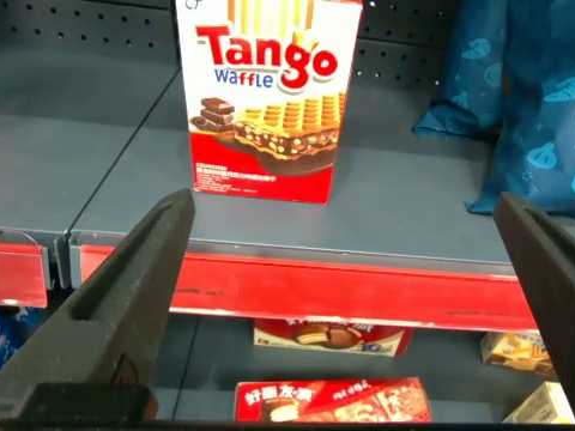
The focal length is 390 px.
(1) distance from camera to the spot at pixel [271, 261] in inches?
Solution: approx. 10.6 inches
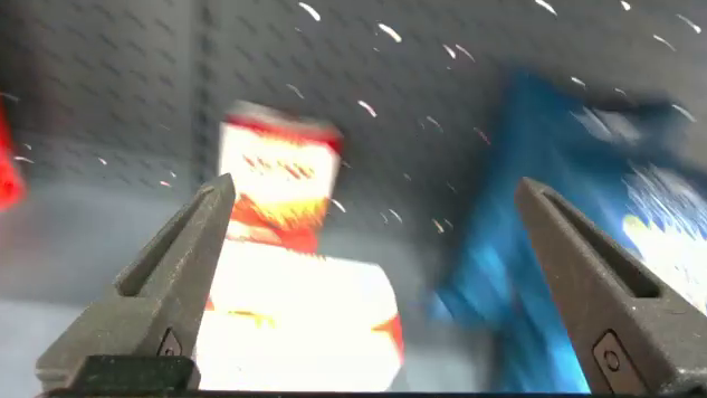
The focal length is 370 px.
(2) distance from camera to the wafer box at [297, 316] in inches?
Solution: approx. 9.4 inches
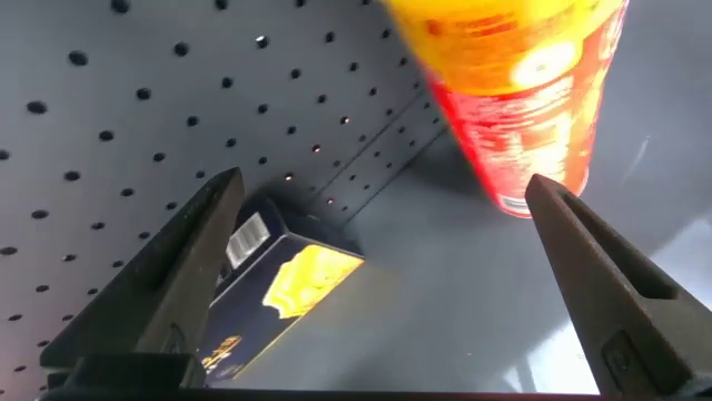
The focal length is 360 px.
(3) distance from camera to the red chip can at [523, 100] in inches?
Solution: approx. 4.5 inches
